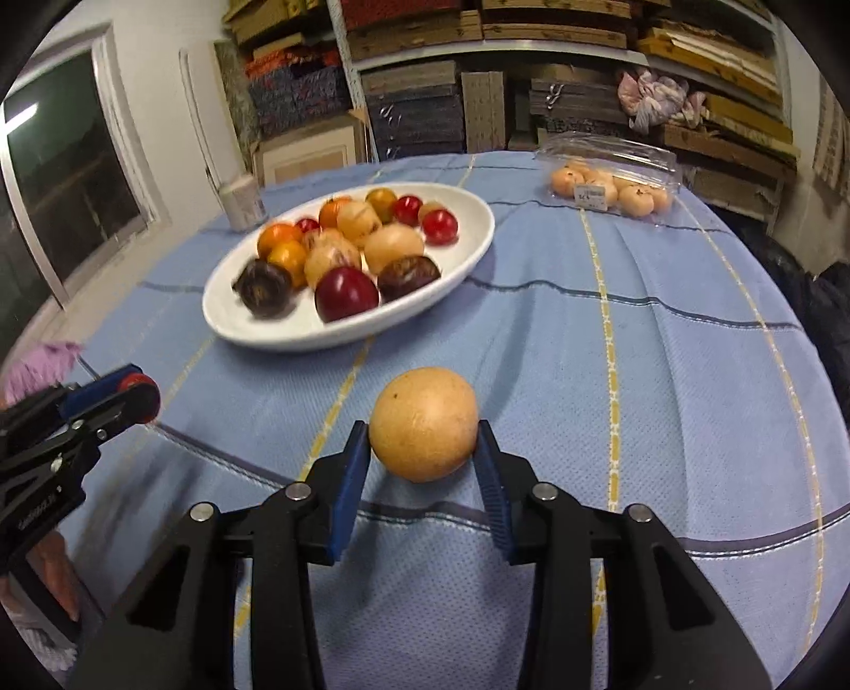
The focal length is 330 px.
1. Rotate the picture 90 degrees clockwise. Does the dark purple fruit located at (x=264, y=286) end up above or below the tan fruit located at (x=423, y=425)?
above
2. Which border of the image, right or left, is nearer to the dark purple fruit located at (x=264, y=286)?
left
3. Which would a tape measure from the camera show a smaller reading for, the dark purple fruit located at (x=264, y=286) or the tan fruit located at (x=423, y=425)?
the tan fruit
4. Which of the tan fruit located at (x=423, y=425) or the dark purple fruit located at (x=264, y=286) could the wrist camera touch with a shorter straight move?
the tan fruit
